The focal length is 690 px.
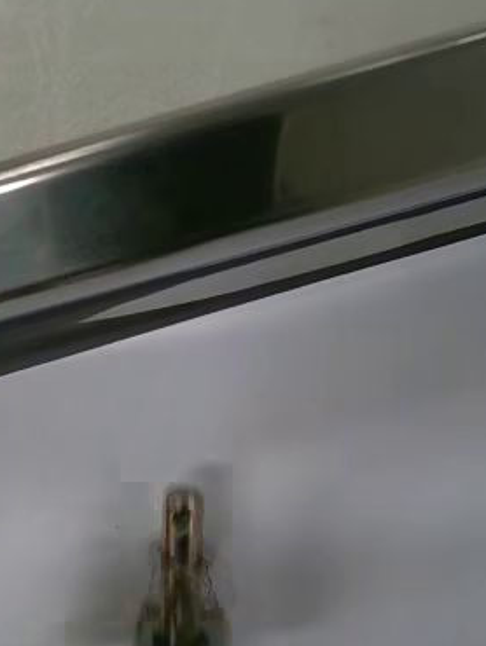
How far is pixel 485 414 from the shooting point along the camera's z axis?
0.346 feet

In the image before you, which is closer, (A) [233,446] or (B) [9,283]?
(B) [9,283]

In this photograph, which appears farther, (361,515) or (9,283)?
(361,515)

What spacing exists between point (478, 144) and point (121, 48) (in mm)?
47

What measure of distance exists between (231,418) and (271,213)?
0.043 m

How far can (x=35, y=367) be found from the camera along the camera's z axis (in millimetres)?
95

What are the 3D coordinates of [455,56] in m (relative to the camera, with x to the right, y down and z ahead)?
(0.019, -0.023, 0.064)

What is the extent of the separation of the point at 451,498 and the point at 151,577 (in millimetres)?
49

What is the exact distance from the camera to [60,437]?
98mm

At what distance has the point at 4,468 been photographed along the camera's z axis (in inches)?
3.87

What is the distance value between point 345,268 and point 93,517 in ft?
0.173

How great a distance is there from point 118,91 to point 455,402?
0.213 feet

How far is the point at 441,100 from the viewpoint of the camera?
6.5 cm

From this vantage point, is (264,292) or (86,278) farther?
(264,292)

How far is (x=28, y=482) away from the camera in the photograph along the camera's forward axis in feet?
0.325

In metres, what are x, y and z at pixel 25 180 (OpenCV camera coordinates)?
(-0.020, -0.013, 0.062)

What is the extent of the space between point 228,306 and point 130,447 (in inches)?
1.01

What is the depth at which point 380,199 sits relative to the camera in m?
0.067

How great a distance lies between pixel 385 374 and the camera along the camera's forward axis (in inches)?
4.01

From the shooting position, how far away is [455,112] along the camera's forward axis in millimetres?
65

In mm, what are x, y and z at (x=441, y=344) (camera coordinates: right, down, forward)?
(28, 3, 102)
